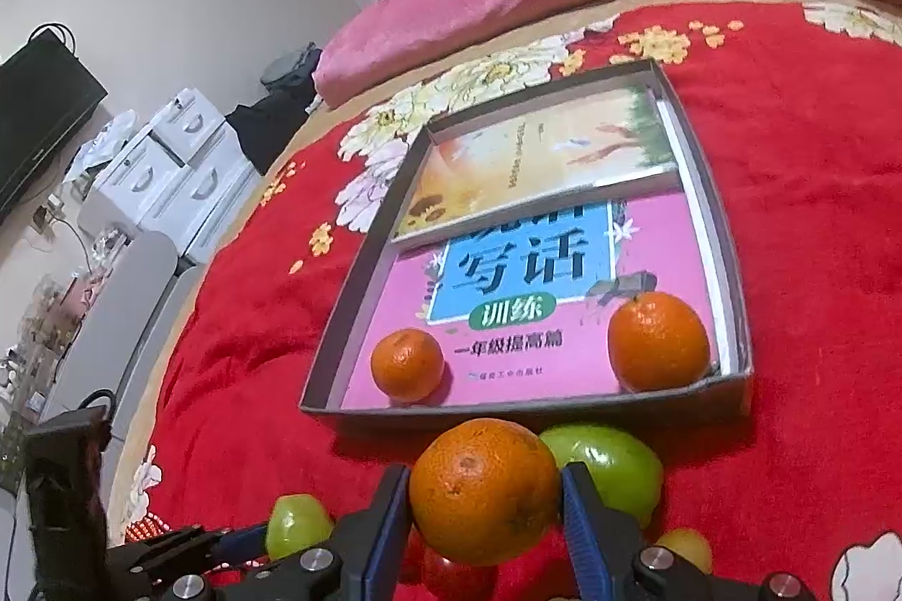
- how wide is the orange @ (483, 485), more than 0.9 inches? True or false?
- True.
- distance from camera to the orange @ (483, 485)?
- Its depth is about 10.2 centimetres.
